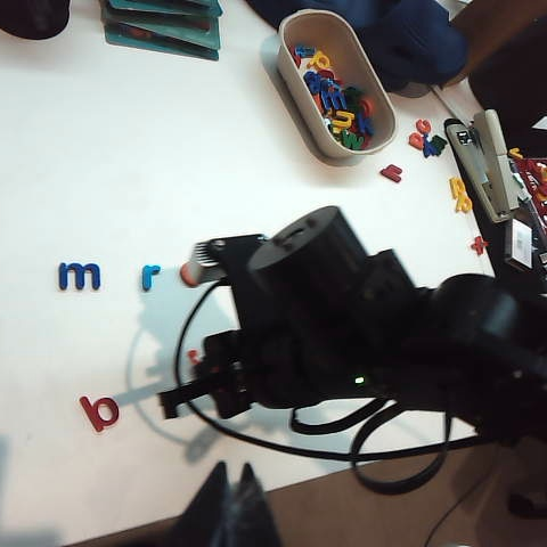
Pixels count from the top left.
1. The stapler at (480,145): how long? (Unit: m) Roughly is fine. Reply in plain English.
I'd say 0.15 m.
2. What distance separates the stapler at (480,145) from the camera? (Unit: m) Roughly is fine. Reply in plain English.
Around 0.75 m.
